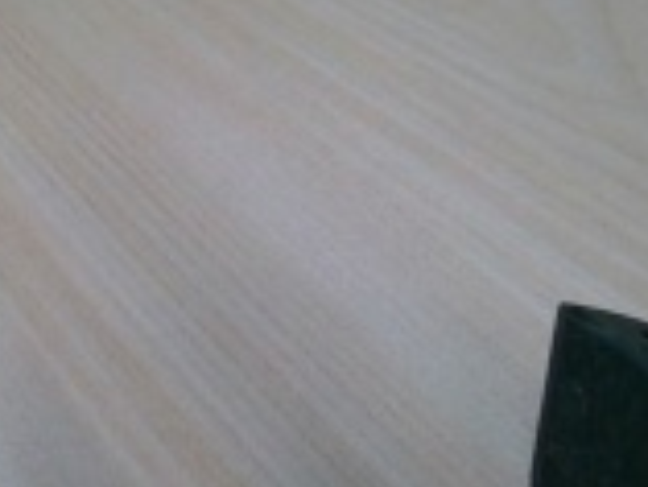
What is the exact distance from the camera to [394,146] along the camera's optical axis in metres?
0.165

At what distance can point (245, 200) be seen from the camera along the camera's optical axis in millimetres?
156

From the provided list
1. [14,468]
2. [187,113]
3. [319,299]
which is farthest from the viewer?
[187,113]

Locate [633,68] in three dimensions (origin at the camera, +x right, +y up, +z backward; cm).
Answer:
(5.5, 3.2, -17.9)

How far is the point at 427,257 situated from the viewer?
0.150 meters

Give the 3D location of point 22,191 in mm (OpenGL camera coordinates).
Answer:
(-54, 9, -155)

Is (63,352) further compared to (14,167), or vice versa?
(14,167)

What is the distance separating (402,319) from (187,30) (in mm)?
78

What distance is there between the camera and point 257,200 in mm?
156

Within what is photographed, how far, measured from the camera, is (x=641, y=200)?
0.160 m

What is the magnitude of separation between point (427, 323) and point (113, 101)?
0.241ft

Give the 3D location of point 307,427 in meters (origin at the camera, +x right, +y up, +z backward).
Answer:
(-0.003, -0.027, -0.131)

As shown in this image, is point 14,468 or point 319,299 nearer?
point 14,468

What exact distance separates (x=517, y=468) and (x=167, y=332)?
5.5 centimetres

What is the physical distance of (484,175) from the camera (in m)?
0.161

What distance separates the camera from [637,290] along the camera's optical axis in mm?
148

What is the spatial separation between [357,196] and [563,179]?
34 mm

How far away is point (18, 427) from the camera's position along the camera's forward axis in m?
0.128

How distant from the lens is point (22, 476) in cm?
12.3

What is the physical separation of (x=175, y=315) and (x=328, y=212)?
0.106 ft

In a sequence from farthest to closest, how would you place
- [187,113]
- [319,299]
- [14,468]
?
1. [187,113]
2. [319,299]
3. [14,468]

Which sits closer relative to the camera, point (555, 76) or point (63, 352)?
point (63, 352)

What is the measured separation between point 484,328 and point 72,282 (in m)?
0.066
